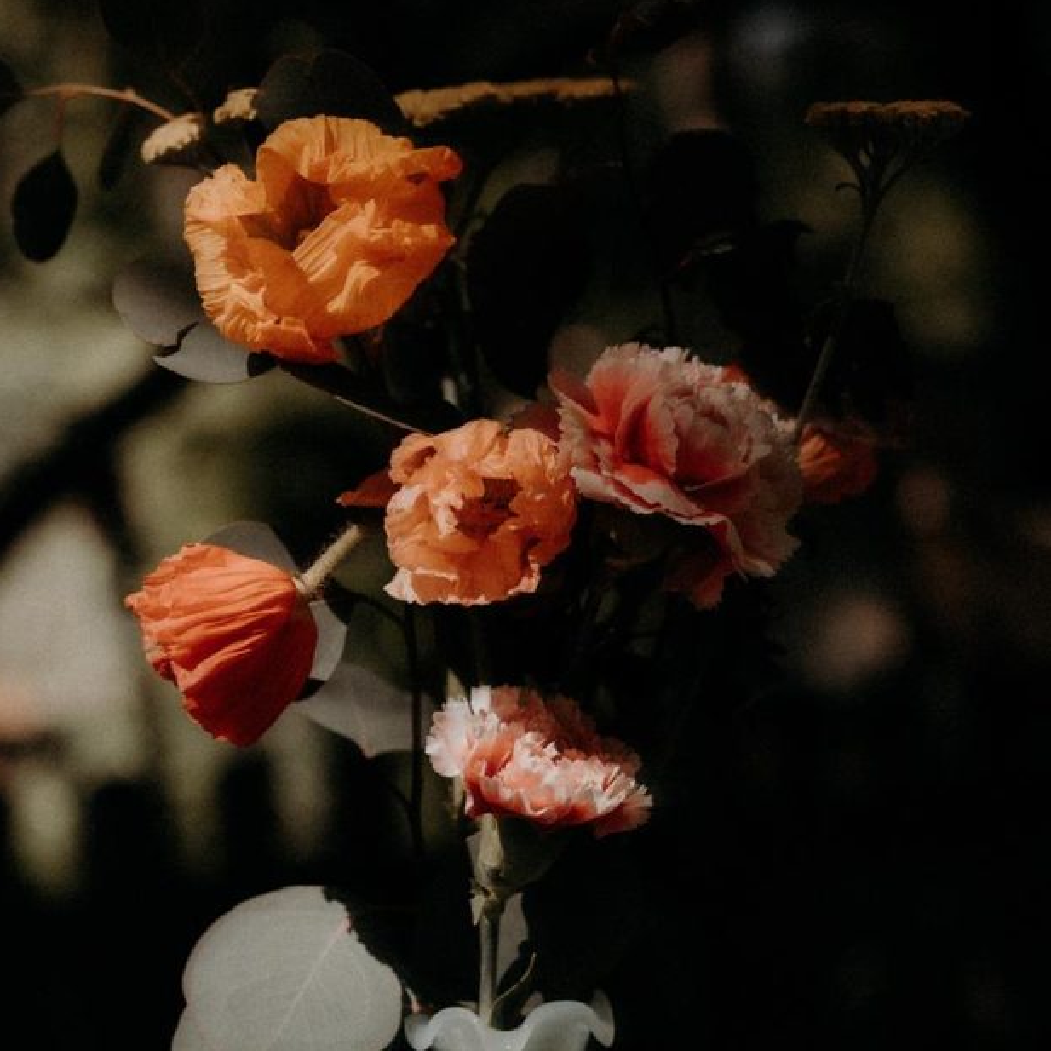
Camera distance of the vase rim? It's about 49.1 centimeters away.
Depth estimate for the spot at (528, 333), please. Close to 52.2 centimeters.
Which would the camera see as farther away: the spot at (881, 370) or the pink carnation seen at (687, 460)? The spot at (881, 370) is the farther one.
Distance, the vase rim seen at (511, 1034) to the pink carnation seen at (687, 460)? roughly 15.1 centimeters
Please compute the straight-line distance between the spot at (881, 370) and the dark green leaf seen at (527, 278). Close to 9.5 centimeters.
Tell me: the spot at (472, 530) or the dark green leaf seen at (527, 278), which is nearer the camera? Pretty sure it's the spot at (472, 530).
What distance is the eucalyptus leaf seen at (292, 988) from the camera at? Looks like 51.3 centimeters.
